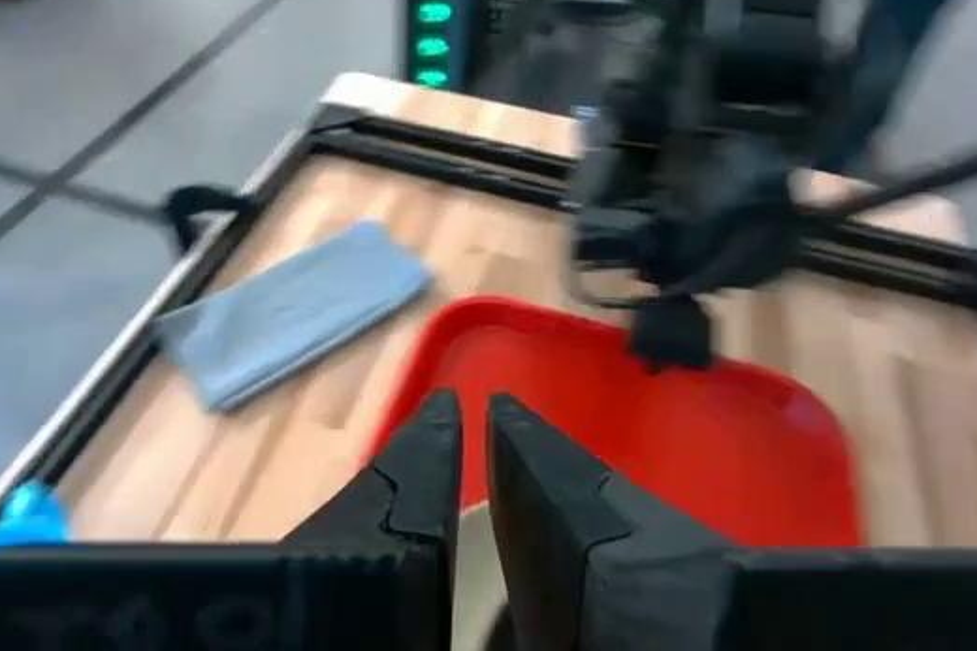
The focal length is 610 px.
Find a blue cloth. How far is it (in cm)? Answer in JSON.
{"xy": [245, 337], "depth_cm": 55.0}
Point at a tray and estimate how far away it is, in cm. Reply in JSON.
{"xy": [718, 435], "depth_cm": 50.8}
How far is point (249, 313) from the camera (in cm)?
56.7
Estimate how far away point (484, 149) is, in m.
0.730
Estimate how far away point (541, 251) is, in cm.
64.8
